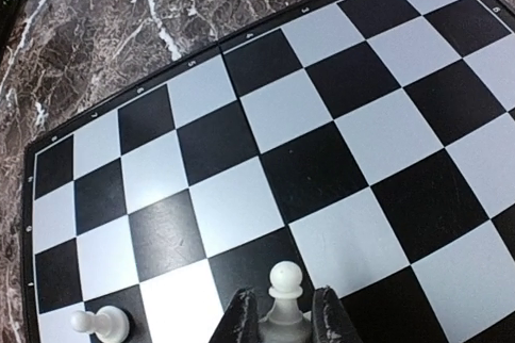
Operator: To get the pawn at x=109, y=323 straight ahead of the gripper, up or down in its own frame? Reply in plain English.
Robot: To aim directly at the pawn at x=109, y=323, the end effector must shift, in its own frame, down.
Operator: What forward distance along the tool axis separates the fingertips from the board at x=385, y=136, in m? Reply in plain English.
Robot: Moving straight along its axis, the tool tip reaches the level of the board at x=385, y=136 after 0.056 m.
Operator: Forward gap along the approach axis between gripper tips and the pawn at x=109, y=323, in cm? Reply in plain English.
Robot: The remaining forward travel before the fingers are even with the pawn at x=109, y=323 is 0.5 cm.
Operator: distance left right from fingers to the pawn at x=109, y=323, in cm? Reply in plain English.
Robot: The lateral offset of the pawn at x=109, y=323 from the gripper fingertips is 6.5 cm left.
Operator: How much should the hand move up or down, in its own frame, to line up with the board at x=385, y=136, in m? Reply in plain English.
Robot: In the gripper frame, the vertical correction needed to align with the board at x=385, y=136 is 0.023 m up.
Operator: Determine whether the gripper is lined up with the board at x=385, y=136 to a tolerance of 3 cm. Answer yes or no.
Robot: No
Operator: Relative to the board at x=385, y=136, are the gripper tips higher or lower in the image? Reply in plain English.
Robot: In the image, the gripper tips appear lower than the board at x=385, y=136.
